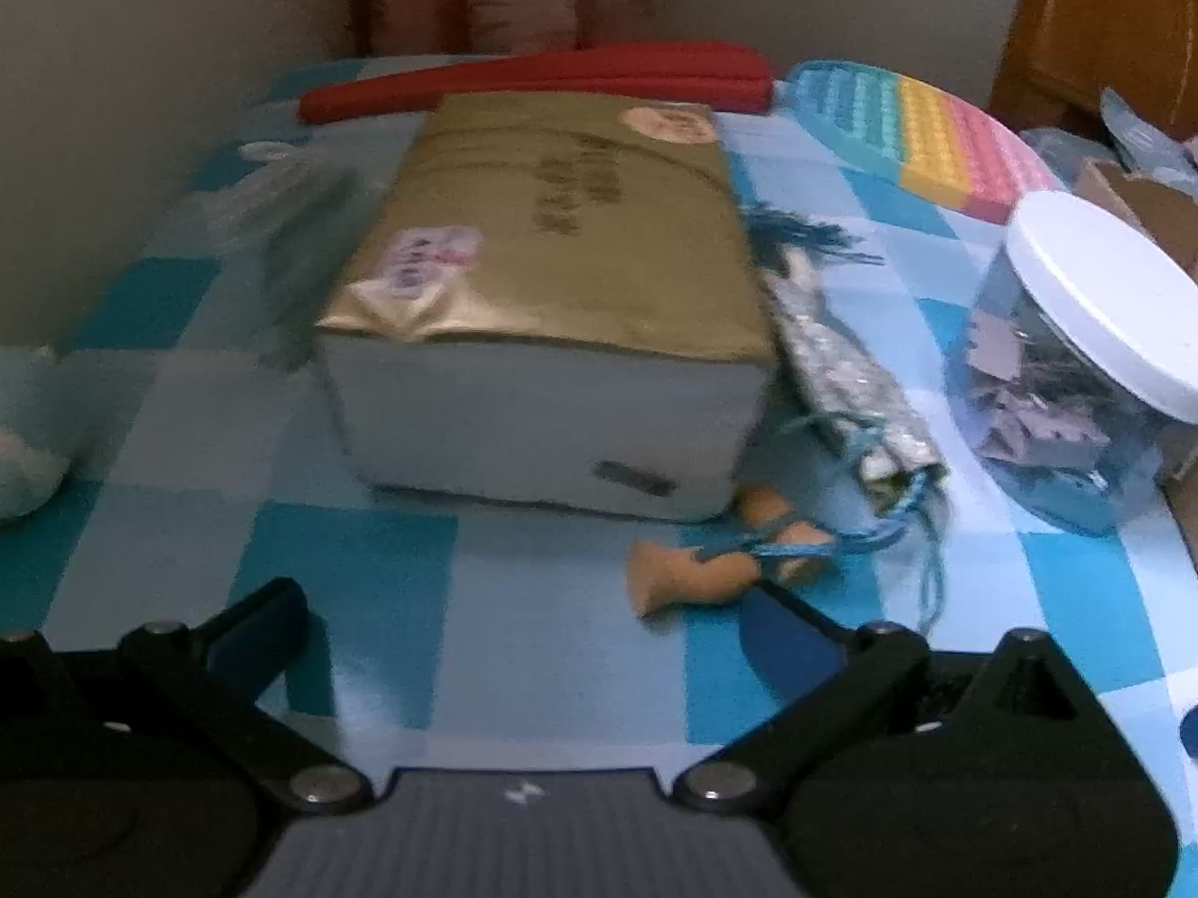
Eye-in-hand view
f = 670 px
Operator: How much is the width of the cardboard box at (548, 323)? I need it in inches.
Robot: My estimate is 3.5in.
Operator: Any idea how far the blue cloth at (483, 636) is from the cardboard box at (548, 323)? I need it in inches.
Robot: The distance is about 2.8in.
